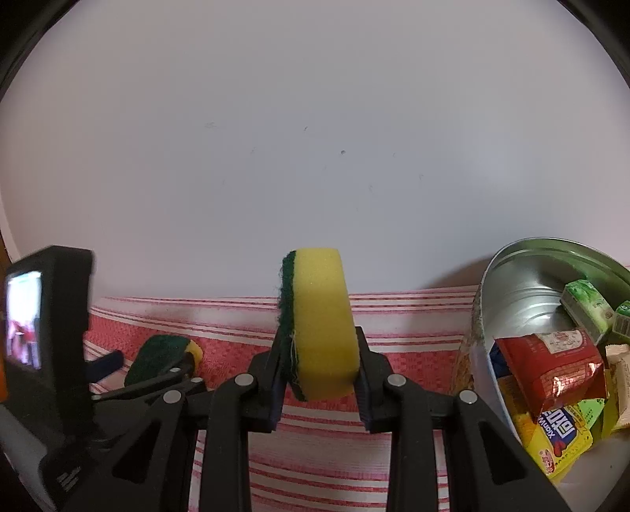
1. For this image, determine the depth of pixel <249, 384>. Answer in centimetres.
8
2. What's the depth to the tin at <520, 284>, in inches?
7
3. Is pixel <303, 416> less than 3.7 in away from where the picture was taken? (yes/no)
No
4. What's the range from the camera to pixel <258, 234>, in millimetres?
272
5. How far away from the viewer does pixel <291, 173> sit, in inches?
9
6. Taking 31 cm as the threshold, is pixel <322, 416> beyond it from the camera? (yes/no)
No
